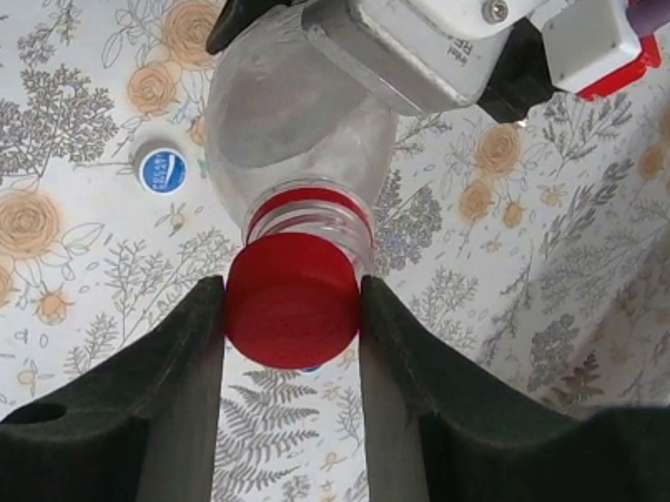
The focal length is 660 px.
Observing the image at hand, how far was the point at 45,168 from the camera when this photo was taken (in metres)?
0.36

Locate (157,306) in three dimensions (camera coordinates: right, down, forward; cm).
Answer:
(-11.3, 3.5, 41.2)

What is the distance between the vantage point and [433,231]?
48.4 centimetres

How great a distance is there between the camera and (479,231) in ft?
1.65

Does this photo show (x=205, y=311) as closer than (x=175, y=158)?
Yes

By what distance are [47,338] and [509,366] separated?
0.37 metres

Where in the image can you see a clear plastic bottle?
(291,127)

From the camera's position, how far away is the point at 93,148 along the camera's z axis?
36.3cm

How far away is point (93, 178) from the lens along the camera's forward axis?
369 millimetres

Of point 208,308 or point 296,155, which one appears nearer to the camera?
point 208,308

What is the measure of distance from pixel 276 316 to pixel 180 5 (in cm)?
27.6

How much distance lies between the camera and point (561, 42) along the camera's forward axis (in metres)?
0.15

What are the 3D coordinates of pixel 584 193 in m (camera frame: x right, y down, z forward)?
(0.200, -0.047, 0.535)

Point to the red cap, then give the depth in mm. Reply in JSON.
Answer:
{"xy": [291, 303], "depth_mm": 138}

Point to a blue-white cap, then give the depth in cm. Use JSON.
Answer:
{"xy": [162, 170], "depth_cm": 37.0}

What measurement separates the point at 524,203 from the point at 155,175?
287 millimetres

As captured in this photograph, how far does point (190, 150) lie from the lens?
0.39m

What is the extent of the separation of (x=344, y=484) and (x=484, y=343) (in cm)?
15.9

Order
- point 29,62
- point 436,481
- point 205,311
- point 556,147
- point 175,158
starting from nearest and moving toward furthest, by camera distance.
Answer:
point 436,481 < point 205,311 < point 29,62 < point 175,158 < point 556,147

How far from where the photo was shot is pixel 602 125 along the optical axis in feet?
1.70
